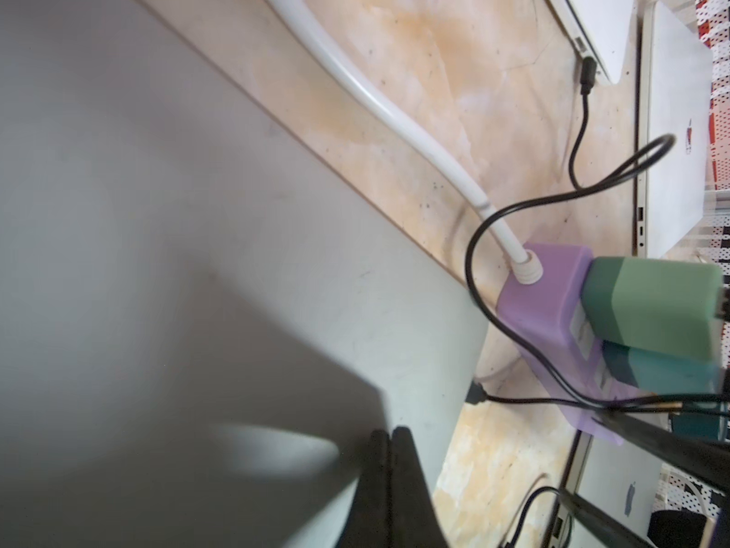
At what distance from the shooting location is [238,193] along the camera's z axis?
0.234 feet

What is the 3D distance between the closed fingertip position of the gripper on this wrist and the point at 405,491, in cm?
2.6

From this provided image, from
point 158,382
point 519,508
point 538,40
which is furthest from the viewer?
point 519,508

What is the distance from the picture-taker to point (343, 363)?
0.091 metres

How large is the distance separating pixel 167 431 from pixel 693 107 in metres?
0.550

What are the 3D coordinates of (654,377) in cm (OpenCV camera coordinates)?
(15.5, 5.2, 15.4)

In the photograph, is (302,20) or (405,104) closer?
(302,20)

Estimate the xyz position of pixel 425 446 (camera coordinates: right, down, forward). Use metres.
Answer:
(0.023, 0.061, 0.116)

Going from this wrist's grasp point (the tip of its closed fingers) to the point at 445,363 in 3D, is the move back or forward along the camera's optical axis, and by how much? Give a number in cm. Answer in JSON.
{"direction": "forward", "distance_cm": 2.2}

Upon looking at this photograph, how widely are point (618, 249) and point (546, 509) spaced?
0.210 meters

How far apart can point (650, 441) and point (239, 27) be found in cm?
18.0

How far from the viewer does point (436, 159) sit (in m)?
0.114

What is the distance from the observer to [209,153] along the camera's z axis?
6.8cm

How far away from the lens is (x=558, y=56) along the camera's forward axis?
6.76 inches

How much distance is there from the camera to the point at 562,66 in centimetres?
17.5

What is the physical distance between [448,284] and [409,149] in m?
0.050

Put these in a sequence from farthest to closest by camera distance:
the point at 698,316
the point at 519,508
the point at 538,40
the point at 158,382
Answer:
the point at 519,508, the point at 538,40, the point at 698,316, the point at 158,382

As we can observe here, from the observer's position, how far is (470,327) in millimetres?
125

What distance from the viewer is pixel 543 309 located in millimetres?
139

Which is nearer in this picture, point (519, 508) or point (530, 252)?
point (530, 252)

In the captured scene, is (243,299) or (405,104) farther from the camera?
(405,104)

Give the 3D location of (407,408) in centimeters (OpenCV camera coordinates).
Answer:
(1.5, 4.4, 10.8)

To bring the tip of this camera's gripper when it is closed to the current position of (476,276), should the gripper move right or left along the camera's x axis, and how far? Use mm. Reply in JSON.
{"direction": "right", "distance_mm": 47}

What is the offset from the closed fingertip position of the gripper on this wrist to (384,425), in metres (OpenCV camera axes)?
(0.000, -0.002, 0.007)

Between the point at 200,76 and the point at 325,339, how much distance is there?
6.4 centimetres

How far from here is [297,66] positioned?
3.49 inches

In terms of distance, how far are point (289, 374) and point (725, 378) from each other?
0.693 feet
